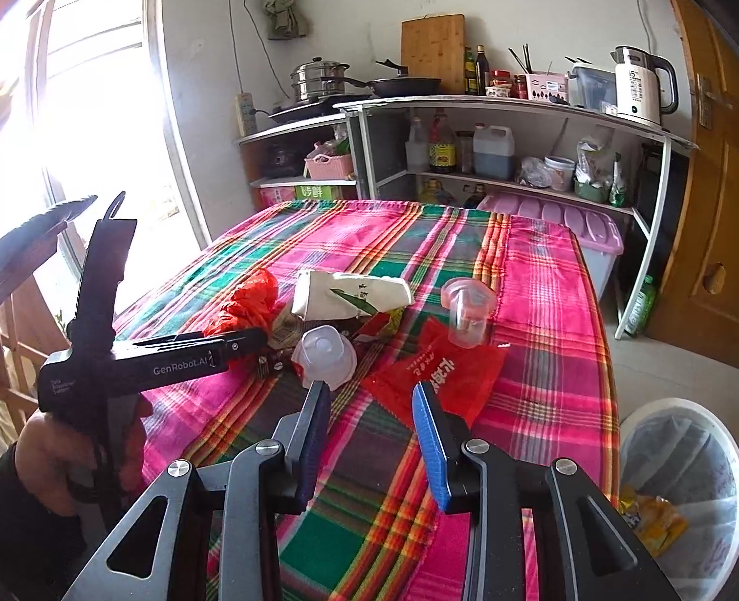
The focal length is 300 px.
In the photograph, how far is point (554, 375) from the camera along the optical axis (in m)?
0.19

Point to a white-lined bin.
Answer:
(673,404)

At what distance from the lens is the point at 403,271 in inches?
13.19

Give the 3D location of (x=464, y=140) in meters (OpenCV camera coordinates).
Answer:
(0.389, -0.665, 1.073)

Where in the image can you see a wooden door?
[728, 182]

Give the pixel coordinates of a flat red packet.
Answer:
(434, 373)

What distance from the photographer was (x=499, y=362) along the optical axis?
200mm

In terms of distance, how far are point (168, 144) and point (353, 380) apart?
4.844 ft

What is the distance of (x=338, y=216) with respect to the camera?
0.51 m

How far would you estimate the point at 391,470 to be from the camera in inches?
6.15

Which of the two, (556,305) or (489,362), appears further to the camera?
(556,305)

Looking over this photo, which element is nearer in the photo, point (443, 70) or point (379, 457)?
point (379, 457)

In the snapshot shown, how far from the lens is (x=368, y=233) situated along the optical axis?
1.417 feet

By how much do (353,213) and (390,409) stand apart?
400 millimetres

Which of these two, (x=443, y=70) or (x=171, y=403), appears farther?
(x=443, y=70)

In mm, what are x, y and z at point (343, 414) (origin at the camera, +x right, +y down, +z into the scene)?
(-17, 77, 192)

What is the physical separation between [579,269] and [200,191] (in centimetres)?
149.6

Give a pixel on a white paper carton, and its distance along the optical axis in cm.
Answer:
(351, 294), 22.7 cm

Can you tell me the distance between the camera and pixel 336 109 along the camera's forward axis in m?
0.96

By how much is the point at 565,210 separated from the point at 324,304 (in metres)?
1.13

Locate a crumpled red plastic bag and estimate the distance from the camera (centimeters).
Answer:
(246,299), 24.2 centimeters

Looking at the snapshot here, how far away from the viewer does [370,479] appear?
15.3 cm
